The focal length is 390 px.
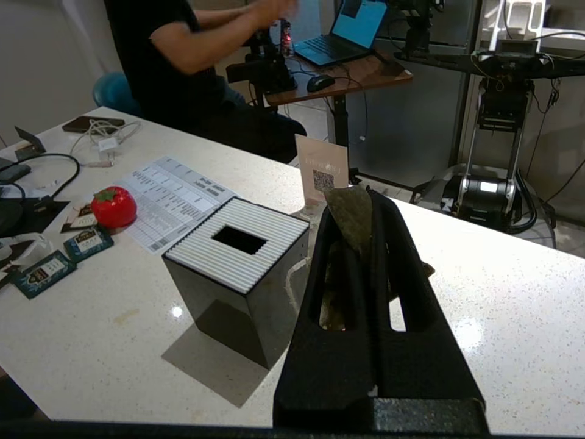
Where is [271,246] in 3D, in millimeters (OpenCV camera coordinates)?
(-25, 33, 473)

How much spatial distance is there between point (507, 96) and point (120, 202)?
119.0cm

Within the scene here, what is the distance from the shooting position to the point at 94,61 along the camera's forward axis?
233.4cm

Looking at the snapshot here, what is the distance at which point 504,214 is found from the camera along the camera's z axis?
1.361 m

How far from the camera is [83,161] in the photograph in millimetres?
1065

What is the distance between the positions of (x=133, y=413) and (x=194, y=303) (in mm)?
150

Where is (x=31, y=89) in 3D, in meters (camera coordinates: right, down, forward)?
(-1.350, -0.676, 2.148)

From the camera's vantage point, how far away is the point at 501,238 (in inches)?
24.80

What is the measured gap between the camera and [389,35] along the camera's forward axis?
158.9 cm

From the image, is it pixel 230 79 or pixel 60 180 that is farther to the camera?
pixel 230 79

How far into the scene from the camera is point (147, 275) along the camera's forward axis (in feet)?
2.259

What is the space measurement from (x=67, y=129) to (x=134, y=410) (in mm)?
996

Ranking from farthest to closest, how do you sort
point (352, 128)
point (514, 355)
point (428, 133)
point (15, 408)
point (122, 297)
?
point (352, 128), point (428, 133), point (15, 408), point (122, 297), point (514, 355)

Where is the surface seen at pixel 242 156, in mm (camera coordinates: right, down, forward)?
(-119, -151, 966)

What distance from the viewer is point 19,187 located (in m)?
0.984

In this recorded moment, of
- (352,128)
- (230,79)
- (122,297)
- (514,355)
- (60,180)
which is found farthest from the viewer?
(352,128)

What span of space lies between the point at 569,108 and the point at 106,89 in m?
1.781

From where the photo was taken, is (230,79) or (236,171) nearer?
(236,171)

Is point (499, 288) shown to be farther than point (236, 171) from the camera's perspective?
No

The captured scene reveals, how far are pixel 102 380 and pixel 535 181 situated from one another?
1764mm

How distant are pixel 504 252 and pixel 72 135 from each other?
46.81 inches

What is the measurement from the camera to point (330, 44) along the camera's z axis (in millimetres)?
1637

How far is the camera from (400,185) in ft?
6.770
